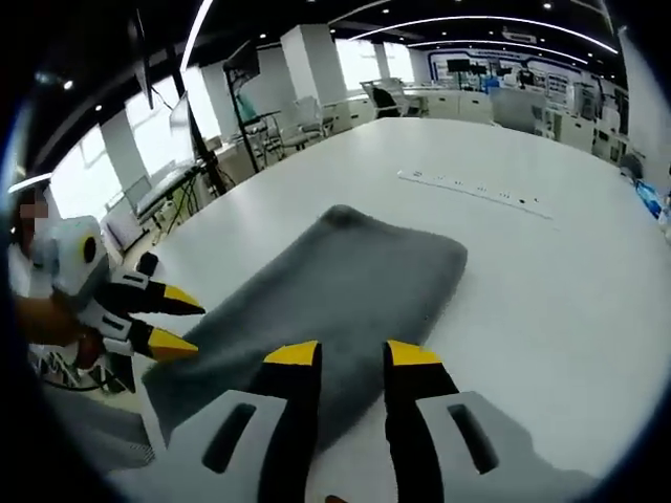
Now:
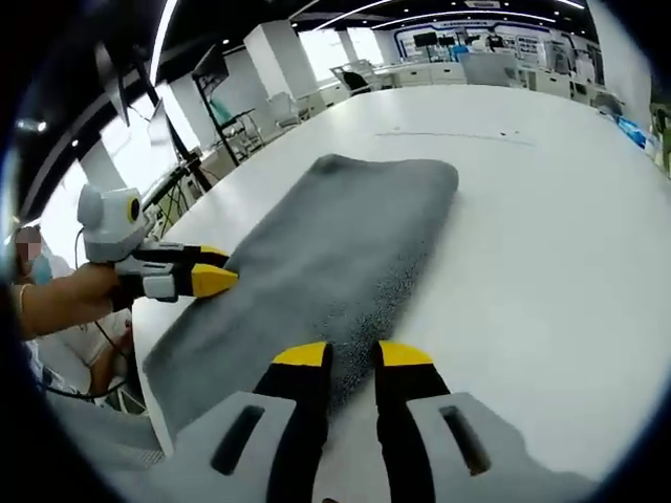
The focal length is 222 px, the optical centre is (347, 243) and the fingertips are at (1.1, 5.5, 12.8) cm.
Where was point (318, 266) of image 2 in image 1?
[318, 332]
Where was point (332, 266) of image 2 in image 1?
[332, 336]
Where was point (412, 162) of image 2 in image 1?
[425, 236]
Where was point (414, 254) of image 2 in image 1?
[415, 332]
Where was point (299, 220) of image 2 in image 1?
[305, 276]
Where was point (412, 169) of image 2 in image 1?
[424, 244]
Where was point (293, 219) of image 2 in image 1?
[300, 273]
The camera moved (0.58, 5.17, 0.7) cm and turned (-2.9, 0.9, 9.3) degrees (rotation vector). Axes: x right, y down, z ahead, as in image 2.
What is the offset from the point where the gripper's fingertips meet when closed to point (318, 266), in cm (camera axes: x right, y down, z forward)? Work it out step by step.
Same point in image 1: (318, 332)
Lens distortion: too large to triangulate
Depth ≈ 16.2 cm
Right of the camera = (x - centre x) · depth / focal length = (318 - 347) · 16.2 / 222 = -2.1 cm
Down from the camera = (y - centre y) · depth / focal length = (266 - 243) · 16.2 / 222 = 1.7 cm
From the fingertips = (right, down, depth) - fingertips = (-2.1, 1.7, 16.2) - (1.1, 5.5, 12.8) = (-3.2, -3.8, 3.4) cm
Would the fingertips close on that exact spot? no
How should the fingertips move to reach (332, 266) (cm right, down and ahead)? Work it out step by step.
Same point in image 1: (332, 336)
Lens distortion: too large to triangulate
Depth ≈ 15.7 cm
Right of the camera = (x - centre x) · depth / focal length = (332 - 347) · 15.7 / 222 = -1.1 cm
Down from the camera = (y - centre y) · depth / focal length = (266 - 243) · 15.7 / 222 = 1.6 cm
From the fingertips = (right, down, depth) - fingertips = (-1.1, 1.6, 15.7) - (1.1, 5.5, 12.8) = (-2.2, -3.9, 2.9) cm
Would the fingertips close on that exact spot? no
